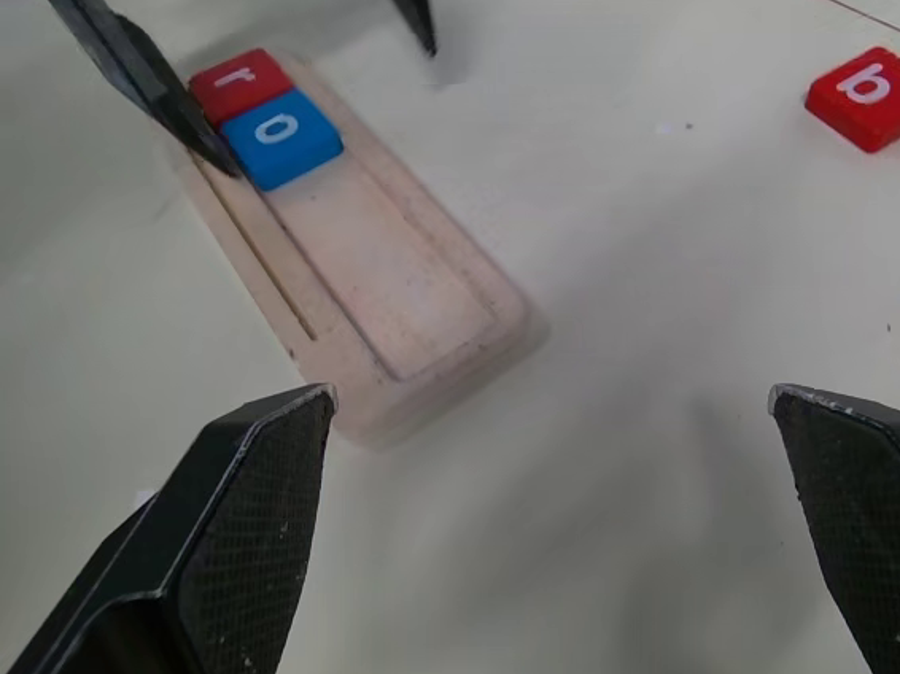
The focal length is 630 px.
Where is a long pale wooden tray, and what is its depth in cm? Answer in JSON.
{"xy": [387, 307], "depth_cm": 17.4}
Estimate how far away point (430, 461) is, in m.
0.150
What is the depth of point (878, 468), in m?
0.075
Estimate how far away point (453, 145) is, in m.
0.205
